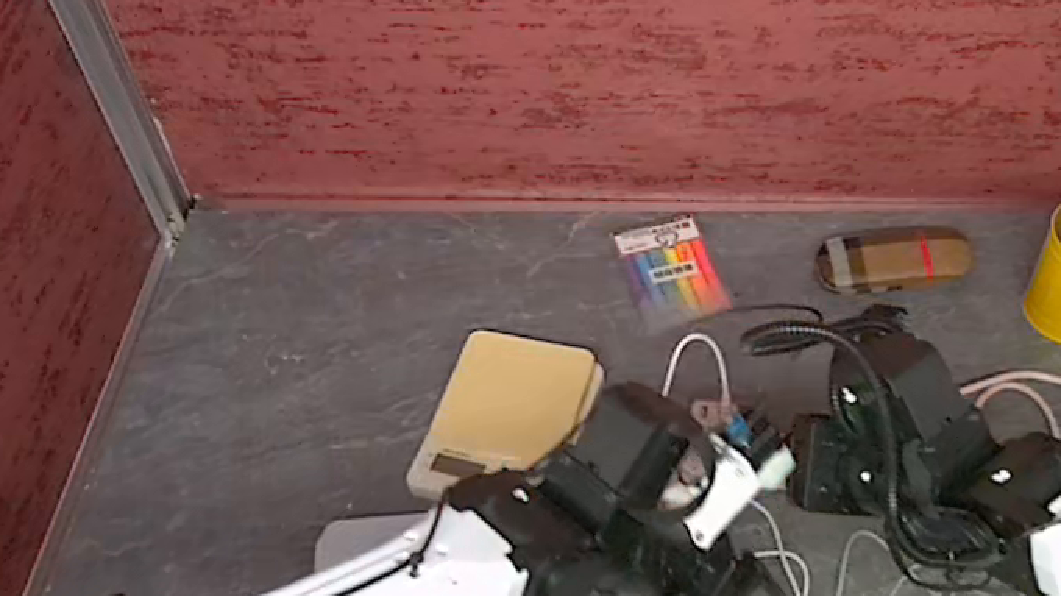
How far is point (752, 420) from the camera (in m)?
0.744
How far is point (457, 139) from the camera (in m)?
1.195
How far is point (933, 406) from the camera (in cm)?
66.1
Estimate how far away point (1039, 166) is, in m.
1.219
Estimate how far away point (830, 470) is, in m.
0.777
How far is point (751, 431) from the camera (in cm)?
74.6
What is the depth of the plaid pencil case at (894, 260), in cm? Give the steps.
Edge pixels: (812, 268), (975, 251)
Physical span ≈ 17.5 cm
Span in pixels = √((975 - 812)² + (268 - 251)²) = 164 px
Focal length ≈ 1130 px
Depth = focal length · physical span / span in pixels = 1130 · 17.5 / 164 = 120.6 cm
